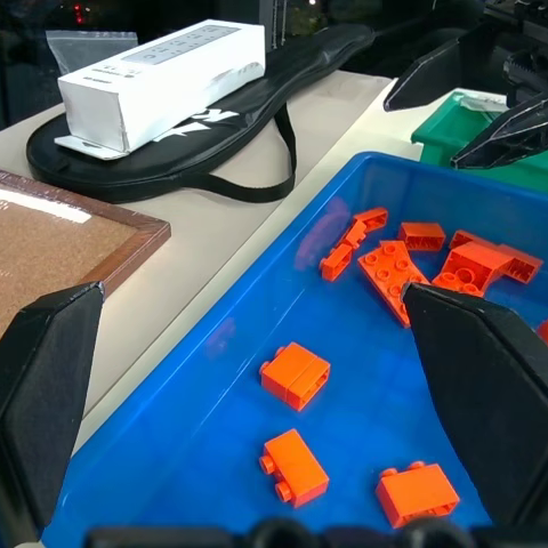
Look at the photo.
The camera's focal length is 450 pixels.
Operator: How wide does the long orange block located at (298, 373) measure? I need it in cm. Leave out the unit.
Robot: 2.9
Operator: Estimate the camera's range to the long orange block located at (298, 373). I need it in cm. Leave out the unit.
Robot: 24.5
